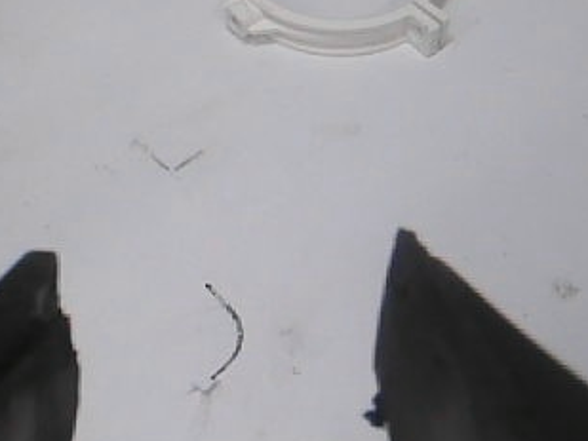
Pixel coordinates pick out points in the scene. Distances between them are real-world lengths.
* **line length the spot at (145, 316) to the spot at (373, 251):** 4.0 inches
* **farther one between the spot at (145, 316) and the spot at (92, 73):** The spot at (92, 73)
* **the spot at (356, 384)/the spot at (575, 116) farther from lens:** The spot at (575, 116)
